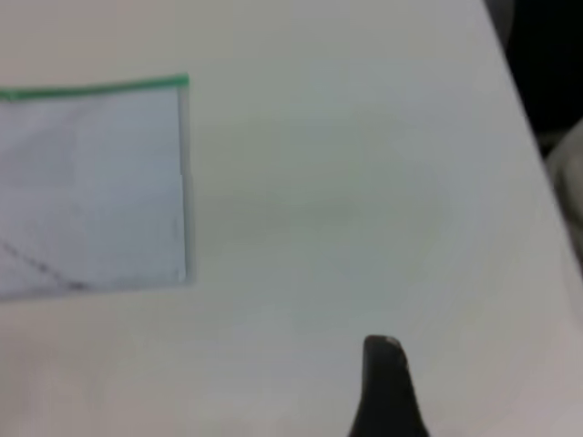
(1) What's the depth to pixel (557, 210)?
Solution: 21 in.
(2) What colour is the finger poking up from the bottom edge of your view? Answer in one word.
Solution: Black
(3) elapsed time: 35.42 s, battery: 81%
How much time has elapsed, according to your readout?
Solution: 35.42 s
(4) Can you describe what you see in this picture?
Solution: A blurry view of a pale tabletop with a flat, light grey rectangular item edged in green on the left, and a dark gripper finger at the bottom.
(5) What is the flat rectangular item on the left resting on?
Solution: It is resting on the pale tabletop.
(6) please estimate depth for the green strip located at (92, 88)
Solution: 24 in or so.
